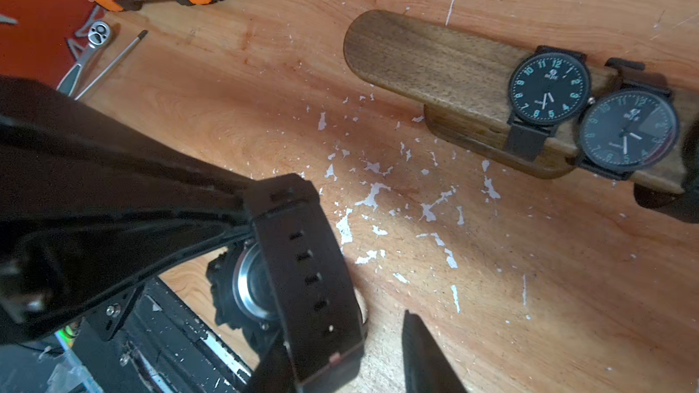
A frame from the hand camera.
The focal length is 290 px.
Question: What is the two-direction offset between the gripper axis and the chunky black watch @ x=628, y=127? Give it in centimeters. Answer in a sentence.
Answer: The alignment correction needed for the chunky black watch @ x=628, y=127 in the gripper's frame is 14.0 centimeters to the right and 4.0 centimeters up.

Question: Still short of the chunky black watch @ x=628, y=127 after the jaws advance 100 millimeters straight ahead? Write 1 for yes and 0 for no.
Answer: 0

